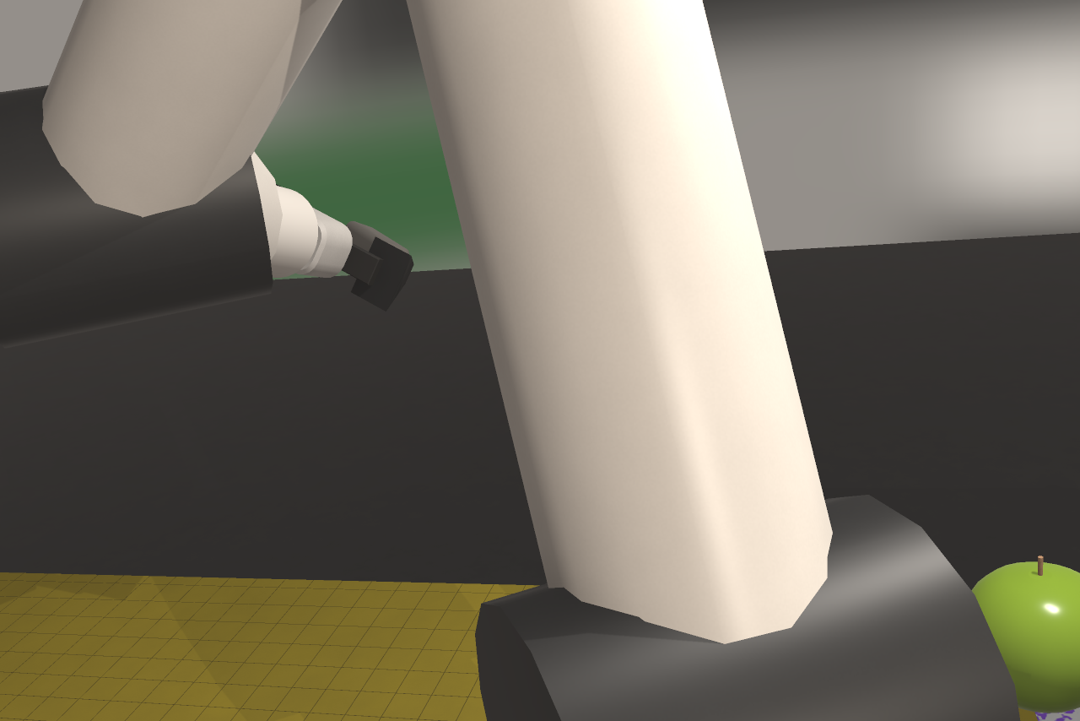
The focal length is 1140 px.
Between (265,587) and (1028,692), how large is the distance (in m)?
0.519

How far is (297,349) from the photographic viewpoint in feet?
14.868

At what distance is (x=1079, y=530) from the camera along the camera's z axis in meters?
2.479

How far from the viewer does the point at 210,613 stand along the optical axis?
81.1 cm

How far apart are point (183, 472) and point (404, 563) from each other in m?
1.059

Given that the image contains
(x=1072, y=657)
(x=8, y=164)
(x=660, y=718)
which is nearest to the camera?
(x=660, y=718)

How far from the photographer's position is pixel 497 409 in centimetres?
362.8

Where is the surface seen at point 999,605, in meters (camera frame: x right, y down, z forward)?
(0.235, 0.125, 0.583)

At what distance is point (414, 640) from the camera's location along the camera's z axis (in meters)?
0.743

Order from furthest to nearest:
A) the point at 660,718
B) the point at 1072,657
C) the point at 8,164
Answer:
1. the point at 1072,657
2. the point at 8,164
3. the point at 660,718

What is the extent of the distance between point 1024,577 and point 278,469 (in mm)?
2977

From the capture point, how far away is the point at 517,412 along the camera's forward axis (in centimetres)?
30.6

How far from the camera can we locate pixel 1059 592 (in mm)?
576

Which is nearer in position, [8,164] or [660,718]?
[660,718]

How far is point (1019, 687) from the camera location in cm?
57.5

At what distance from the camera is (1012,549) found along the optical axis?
244.2 cm

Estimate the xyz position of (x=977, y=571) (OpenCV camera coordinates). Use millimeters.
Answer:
(911, 438, 2377)

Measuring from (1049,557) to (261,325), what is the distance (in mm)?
3474

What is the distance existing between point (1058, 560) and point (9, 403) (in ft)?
12.059

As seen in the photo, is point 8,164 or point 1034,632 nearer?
point 8,164

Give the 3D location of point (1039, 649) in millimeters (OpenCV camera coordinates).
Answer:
(247, 143, 565)

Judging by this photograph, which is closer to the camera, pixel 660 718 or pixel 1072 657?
pixel 660 718

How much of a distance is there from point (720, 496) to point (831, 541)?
4.5 cm
